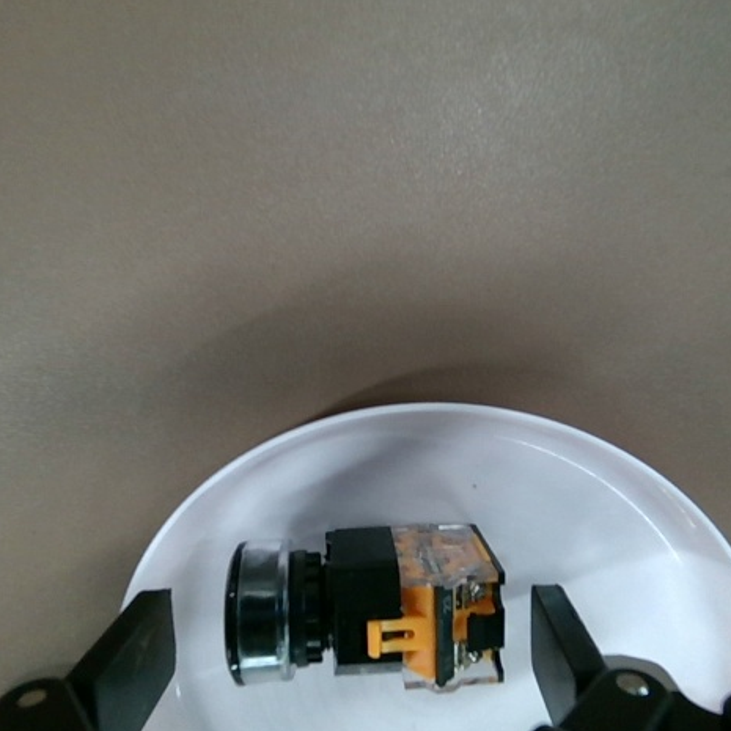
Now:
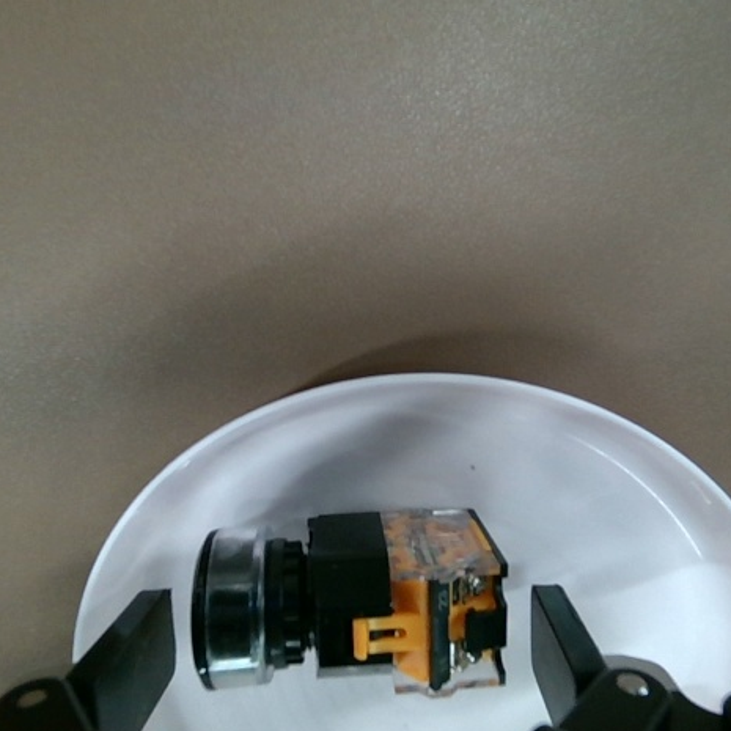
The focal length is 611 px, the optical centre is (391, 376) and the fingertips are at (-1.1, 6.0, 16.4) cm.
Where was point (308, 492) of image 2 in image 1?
[327, 508]
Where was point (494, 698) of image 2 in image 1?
[494, 695]
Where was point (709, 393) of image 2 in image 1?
[688, 419]
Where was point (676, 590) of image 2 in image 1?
[659, 593]
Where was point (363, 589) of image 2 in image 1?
[376, 595]
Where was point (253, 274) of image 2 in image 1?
[278, 313]
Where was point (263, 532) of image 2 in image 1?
[286, 544]
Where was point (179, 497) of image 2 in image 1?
[212, 513]
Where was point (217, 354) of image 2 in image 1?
[245, 384]
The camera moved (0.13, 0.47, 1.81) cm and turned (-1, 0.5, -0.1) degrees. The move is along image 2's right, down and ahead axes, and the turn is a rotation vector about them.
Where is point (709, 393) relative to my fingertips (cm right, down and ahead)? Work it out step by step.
In image 1: (688, 419)
Lens distortion: small
With the camera's turn undone = (688, 419) rotated by (1, -0.5, 0.1) degrees = (681, 409)
Disparity in x = 681 - 709 = -28 px
Pixels from centre = 681 - 391 = 290 px
Depth = (focal length * move right - pixels from centre * move ahead) / disparity = (611 * 0.13 - 290 * 1.81) / (-28) = (79.43 - 524.9) / (-28) = -445.47 / (-28) = 15.9 cm
Right of the camera = (x - centre x) * depth / focal length = (709 - 391) * 15.9 / 611 = 8.3 cm
Down from the camera = (y - centre y) * depth / focal length = (393 - 376) * 15.9 / 611 = 0.4 cm
From the fingertips = (right, down, depth) - fingertips = (8.3, 0.4, 15.9) - (-1.1, 6.0, 16.4) = (9.4, -5.6, -0.5) cm
Would closing now pinch that exact spot? no
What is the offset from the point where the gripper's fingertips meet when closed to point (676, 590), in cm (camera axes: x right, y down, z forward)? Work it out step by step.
In image 1: (659, 593)
Lens distortion: small
With the camera's turn undone = (659, 593) rotated by (1, -0.5, 0.1) degrees = (651, 581)
Disparity in x = 651 - 676 = -25 px
Pixels from centre = 651 - 391 = 260 px
Depth = (focal length * move right - pixels from centre * move ahead) / disparity = (611 * 0.13 - 260 * 1.81) / (-25) = (79.43 - 470.6) / (-25) = -391.17 / (-25) = 15.6 cm
Right of the camera = (x - centre x) * depth / focal length = (676 - 391) * 15.6 / 611 = 7.3 cm
Down from the camera = (y - centre y) * depth / focal length = (590 - 376) * 15.6 / 611 = 5.5 cm
From the fingertips = (right, down, depth) - fingertips = (7.3, 5.5, 15.6) - (-1.1, 6.0, 16.4) = (8.4, -0.5, -0.8) cm
Would closing now pinch that exact spot? no
